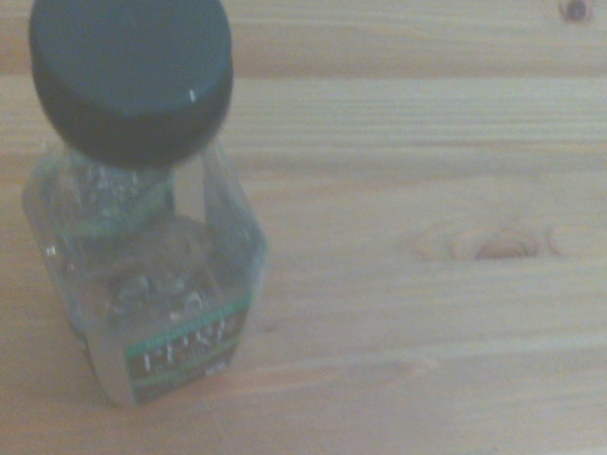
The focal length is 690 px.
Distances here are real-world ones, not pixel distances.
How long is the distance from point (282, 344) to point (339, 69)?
15.7 cm

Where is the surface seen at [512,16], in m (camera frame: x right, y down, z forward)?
(0.123, -0.124, 0.417)

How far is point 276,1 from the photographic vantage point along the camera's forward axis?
0.392m

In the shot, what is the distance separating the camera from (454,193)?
36.2 centimetres

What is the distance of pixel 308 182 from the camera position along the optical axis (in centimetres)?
35.0

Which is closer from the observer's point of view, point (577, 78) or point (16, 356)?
point (16, 356)

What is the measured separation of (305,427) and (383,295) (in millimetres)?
73

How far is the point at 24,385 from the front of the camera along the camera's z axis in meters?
0.289

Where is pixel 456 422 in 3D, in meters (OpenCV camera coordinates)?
(0.069, 0.088, 0.314)

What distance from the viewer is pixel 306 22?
390 mm

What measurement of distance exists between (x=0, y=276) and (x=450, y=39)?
269 millimetres

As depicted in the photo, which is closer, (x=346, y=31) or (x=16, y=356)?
(x=16, y=356)

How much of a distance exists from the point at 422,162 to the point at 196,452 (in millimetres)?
184

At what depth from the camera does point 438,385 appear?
1.047 ft

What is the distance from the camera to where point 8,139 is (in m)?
0.332

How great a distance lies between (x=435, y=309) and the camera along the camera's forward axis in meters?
0.334

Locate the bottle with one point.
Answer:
(148, 254)
